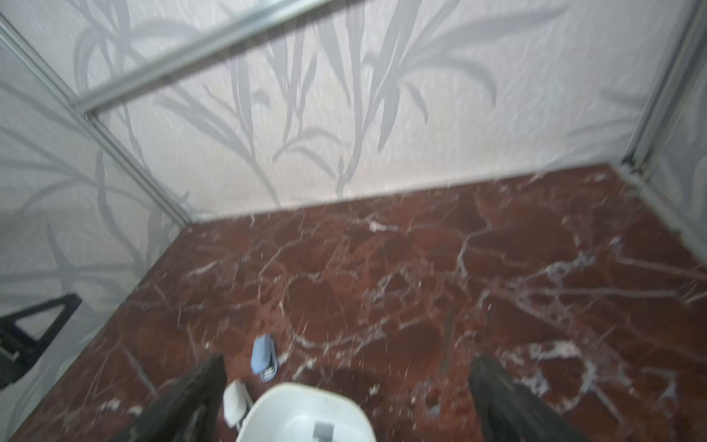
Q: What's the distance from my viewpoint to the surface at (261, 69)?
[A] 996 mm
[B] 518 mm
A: B
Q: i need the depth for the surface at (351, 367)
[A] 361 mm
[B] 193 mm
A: A
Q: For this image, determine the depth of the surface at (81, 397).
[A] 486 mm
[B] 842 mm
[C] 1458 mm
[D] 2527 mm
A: A
